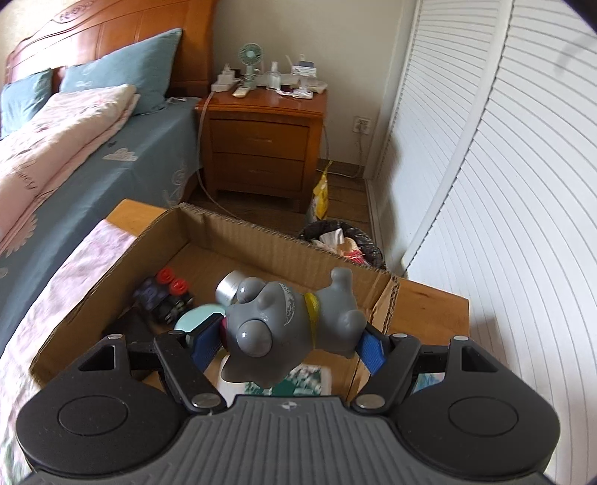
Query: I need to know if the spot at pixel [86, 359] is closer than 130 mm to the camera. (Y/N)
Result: Y.
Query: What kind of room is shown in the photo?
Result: The photo shows a bedroom.
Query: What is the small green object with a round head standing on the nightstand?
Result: It is a small fan.
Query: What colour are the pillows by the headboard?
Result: Teal blue
